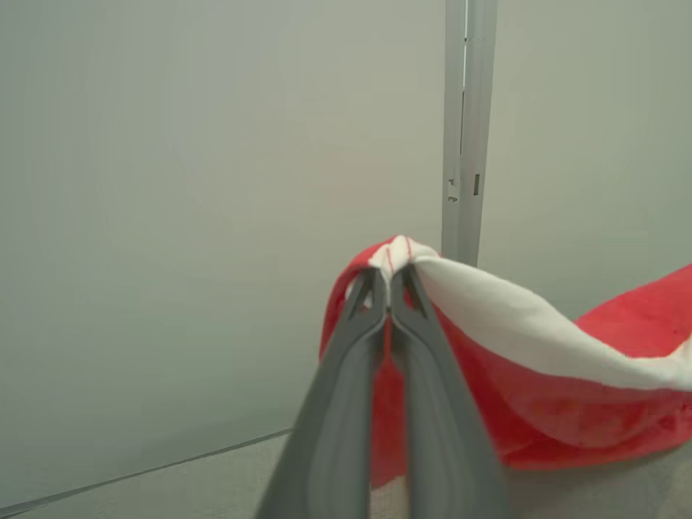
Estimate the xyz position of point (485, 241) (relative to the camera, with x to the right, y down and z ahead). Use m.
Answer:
(0.242, -0.031, 0.594)

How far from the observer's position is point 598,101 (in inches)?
20.67

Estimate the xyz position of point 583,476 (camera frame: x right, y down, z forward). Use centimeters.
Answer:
(18.3, 16.8, 25.6)

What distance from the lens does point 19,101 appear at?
1.239 ft

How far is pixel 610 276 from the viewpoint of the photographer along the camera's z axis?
69.7cm

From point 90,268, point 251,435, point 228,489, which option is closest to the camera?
point 228,489

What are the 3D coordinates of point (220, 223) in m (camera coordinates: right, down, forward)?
(-0.168, -0.049, 0.480)

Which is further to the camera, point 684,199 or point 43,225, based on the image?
point 684,199

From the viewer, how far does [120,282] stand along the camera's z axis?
1.591ft

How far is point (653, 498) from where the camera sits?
23.1 cm

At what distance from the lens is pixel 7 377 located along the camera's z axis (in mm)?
503

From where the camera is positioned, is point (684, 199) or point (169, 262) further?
point (684, 199)

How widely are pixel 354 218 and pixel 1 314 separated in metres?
0.481

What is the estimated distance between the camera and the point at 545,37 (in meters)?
0.467

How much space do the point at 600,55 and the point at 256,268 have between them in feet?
2.022

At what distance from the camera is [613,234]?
2.137 ft

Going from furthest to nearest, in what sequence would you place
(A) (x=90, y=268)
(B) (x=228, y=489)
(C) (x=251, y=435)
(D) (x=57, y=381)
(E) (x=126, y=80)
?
(C) (x=251, y=435) > (D) (x=57, y=381) > (A) (x=90, y=268) > (E) (x=126, y=80) > (B) (x=228, y=489)

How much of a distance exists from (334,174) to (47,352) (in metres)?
0.468

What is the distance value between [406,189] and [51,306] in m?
0.508

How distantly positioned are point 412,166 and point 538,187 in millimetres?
237

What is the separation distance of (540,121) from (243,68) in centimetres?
43.9

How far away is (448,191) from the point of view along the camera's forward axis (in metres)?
0.538

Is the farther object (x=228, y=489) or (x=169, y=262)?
(x=169, y=262)
